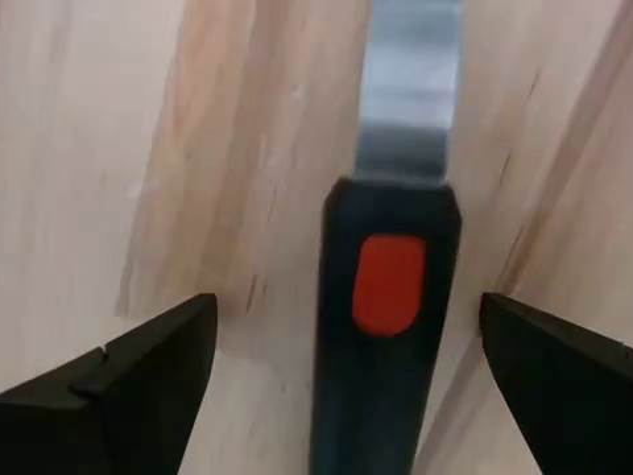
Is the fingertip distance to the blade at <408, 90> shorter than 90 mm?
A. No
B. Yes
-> B.
